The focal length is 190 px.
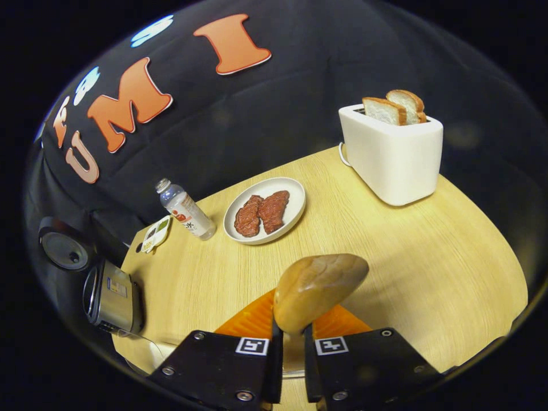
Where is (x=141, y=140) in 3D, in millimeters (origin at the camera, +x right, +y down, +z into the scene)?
(-477, -261, 483)

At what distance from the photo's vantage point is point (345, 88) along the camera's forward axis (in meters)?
0.424

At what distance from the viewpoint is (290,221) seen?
325mm

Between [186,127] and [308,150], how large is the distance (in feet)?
1.363

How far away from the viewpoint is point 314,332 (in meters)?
0.074

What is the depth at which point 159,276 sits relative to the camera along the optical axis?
409 millimetres

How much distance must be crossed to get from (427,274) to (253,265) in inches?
11.32

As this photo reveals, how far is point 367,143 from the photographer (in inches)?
9.98

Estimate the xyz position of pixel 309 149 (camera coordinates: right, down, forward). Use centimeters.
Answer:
(11.4, -21.4, 57.7)

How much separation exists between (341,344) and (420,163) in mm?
272

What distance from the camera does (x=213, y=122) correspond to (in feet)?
1.620

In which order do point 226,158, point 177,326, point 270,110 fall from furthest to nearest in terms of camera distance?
point 226,158
point 270,110
point 177,326

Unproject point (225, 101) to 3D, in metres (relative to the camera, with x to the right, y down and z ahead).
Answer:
(-0.150, -0.350, 0.450)

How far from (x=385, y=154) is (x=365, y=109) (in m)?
0.129

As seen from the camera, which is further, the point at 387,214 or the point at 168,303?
the point at 168,303

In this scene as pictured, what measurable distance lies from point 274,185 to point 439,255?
0.395 m

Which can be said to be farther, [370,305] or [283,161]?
[283,161]

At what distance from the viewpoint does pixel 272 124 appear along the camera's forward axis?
1.691ft

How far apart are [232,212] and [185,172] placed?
313 millimetres

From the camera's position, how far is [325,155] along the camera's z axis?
516 millimetres

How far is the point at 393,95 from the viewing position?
207 mm

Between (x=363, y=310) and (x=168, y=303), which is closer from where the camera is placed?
(x=363, y=310)

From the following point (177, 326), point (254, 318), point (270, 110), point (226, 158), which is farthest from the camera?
point (226, 158)
